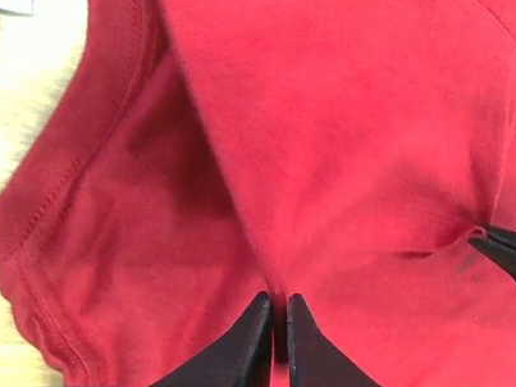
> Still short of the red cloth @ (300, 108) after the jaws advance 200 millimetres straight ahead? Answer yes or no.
no
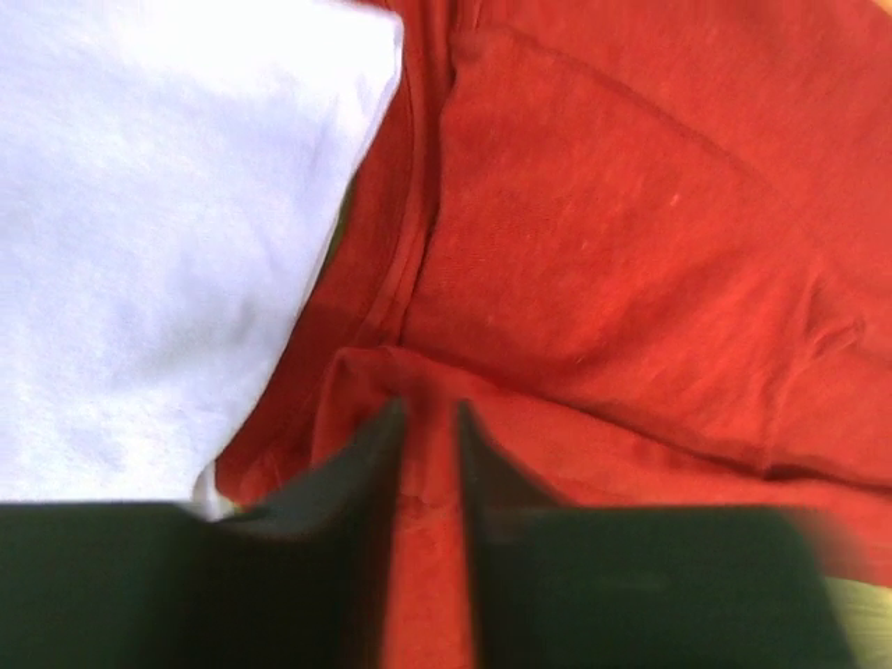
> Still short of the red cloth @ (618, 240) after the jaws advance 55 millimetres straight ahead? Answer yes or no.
yes
